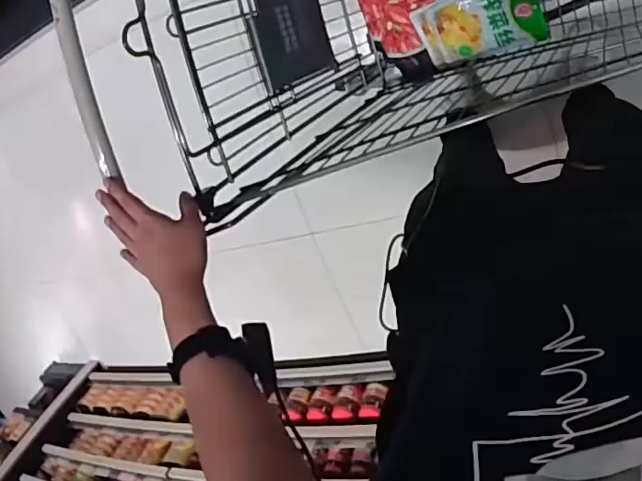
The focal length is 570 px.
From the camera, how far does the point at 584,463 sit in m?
0.245

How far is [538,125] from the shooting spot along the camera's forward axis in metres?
1.294

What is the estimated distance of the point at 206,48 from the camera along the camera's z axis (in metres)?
0.687

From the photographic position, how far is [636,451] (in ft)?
0.757

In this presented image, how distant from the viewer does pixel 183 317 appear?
584 millimetres

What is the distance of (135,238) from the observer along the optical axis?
25.49 inches

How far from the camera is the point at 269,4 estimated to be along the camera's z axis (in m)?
0.755

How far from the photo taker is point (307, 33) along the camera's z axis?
2.666 feet
